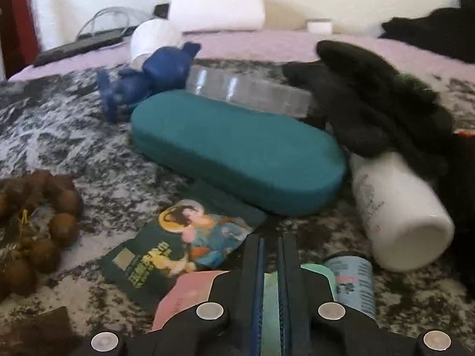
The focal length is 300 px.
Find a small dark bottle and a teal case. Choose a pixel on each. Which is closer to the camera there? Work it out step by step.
Small dark bottle: pixel (351, 283), depth ≈ 11.3 cm
Teal case: pixel (235, 150), depth ≈ 18.0 cm
Depths: 11.3 < 18.0
Answer: small dark bottle
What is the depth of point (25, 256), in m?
0.122
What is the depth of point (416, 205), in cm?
12.7
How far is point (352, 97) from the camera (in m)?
0.195
